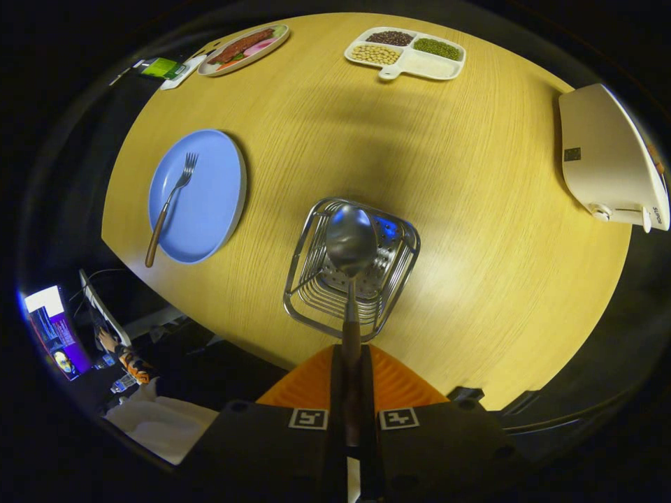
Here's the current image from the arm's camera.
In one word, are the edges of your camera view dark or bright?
Dark
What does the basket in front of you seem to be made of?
Shiny metal wire
what is distance of the point at (518, 379) to the camera
Write numbers in words.
Twenty-two centimetres.
Give the depth of the blue plate located at (213, 202) relative to the camera. Write numbers in words.
Twenty-eight centimetres.
Roughly how far is the blue plate located at (213, 202) from the point at (518, 379) in the actual scene? Write numbers in words.
Fifty-six centimetres.
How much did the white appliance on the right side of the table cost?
I can't tell what it cost from a photo.
